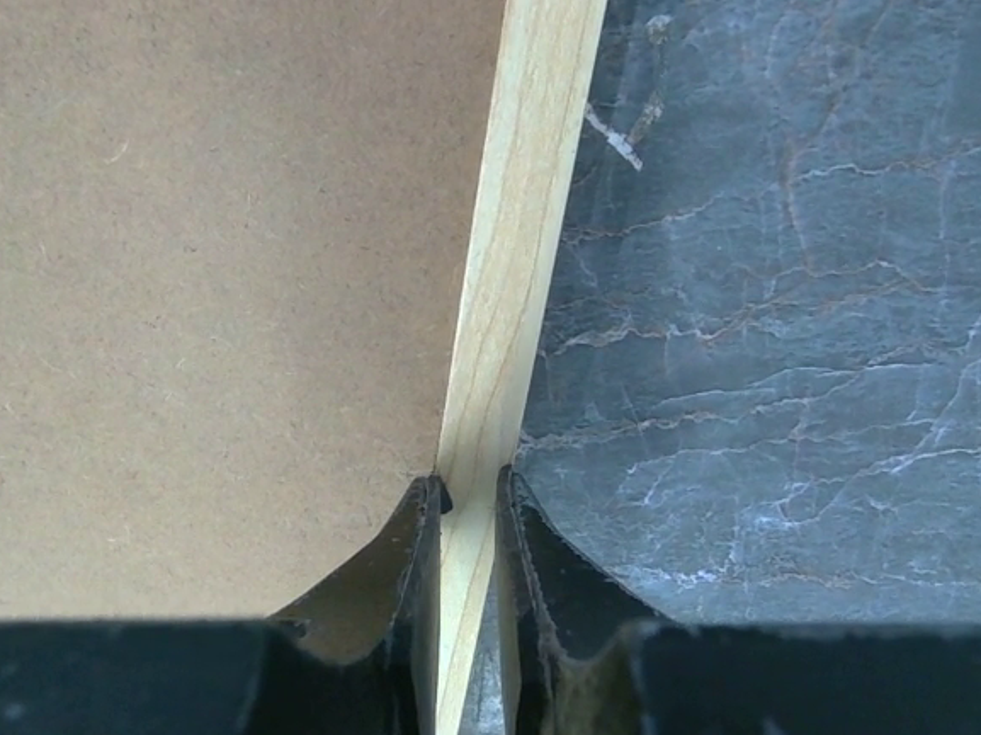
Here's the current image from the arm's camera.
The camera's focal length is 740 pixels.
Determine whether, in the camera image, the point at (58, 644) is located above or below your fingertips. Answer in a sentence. The point at (58, 644) appears below the fingertips in the camera image.
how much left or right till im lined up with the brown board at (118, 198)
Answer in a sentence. Relative to the jaws, the side-to-side position of the brown board at (118, 198) is 66 millimetres left.
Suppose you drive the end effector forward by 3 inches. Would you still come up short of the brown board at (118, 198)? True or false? False.
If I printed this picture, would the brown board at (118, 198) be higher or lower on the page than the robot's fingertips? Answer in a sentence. The brown board at (118, 198) is higher in the picture.
